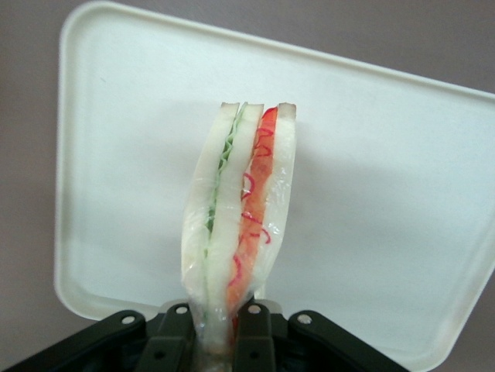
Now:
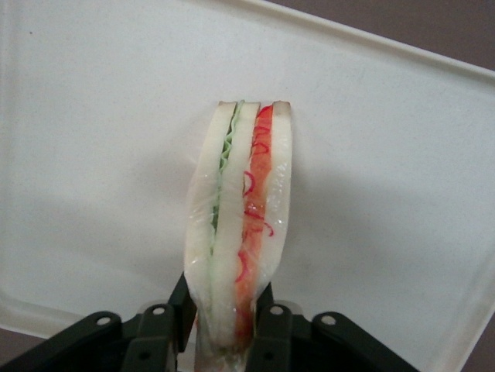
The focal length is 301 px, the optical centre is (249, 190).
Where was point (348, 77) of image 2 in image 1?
[363, 99]
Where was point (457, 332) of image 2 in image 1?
[458, 299]
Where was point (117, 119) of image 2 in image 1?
[174, 144]
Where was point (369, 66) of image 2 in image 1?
[380, 89]
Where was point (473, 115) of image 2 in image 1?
[466, 124]
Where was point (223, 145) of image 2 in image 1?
moved
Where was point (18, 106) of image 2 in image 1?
[92, 138]
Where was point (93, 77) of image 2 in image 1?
[154, 111]
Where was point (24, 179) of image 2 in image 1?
[98, 196]
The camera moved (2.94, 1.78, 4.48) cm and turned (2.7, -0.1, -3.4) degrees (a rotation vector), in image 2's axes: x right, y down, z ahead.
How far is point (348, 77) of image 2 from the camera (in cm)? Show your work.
Match in image 1: (363, 99)
Lens distortion: small
Corrected for the turn = (363, 99) rotated by (-2.7, 0.1, 3.4) degrees = (367, 121)
Disparity in y = 121 - 77 = 44 px
Pixels from centre = 121 - 190 = -69 px
Depth = (focal length * move down - pixels from centre * move ahead) / disparity = (301 * 1.78 - (-69) * 4.48) / 44 = (535.78 - (-309.12)) / 44 = 844.9 / 44 = 19.2 cm
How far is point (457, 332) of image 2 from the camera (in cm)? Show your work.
Match in image 1: (458, 299)
Lens distortion: small
Corrected for the turn = (458, 299) rotated by (-2.7, 0.1, 3.4) degrees = (455, 328)
Disparity in y = 328 - 332 = -4 px, too small to triangulate
Estimated depth ~ 23.3 cm
